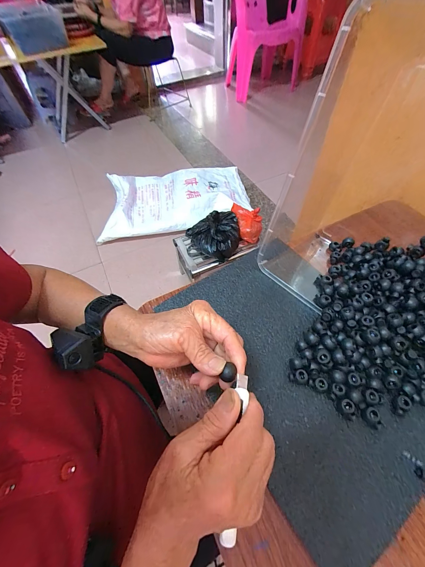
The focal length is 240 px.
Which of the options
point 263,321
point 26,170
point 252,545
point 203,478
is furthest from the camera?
point 26,170

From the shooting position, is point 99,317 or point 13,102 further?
point 13,102

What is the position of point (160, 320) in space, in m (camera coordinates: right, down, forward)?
(-0.053, 0.037, 0.241)

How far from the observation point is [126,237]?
3.683ft

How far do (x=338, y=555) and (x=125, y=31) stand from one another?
2.297m

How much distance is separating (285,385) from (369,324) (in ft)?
0.425

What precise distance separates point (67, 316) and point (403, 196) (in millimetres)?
644

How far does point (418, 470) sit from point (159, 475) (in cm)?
25.8

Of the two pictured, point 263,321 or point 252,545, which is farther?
point 263,321

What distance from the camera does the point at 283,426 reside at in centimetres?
26.7

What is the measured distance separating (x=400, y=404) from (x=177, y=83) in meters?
2.860

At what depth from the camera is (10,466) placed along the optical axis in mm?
173

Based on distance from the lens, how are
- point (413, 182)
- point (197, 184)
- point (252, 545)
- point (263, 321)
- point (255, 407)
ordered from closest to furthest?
1. point (255, 407)
2. point (252, 545)
3. point (263, 321)
4. point (413, 182)
5. point (197, 184)

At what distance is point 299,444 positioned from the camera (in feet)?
0.845

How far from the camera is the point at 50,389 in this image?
0.230 metres

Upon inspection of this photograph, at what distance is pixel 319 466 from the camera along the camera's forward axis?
0.246 meters

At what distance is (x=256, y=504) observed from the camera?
0.564 ft

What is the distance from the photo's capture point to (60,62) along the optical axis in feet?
4.275

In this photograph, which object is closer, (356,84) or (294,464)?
(294,464)

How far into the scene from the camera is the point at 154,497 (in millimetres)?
172

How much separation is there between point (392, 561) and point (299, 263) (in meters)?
0.345

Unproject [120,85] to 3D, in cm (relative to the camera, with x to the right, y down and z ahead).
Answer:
(-72.5, -155.8, 189.0)

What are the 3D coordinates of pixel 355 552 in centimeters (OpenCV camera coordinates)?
(12.7, 23.9, 21.3)
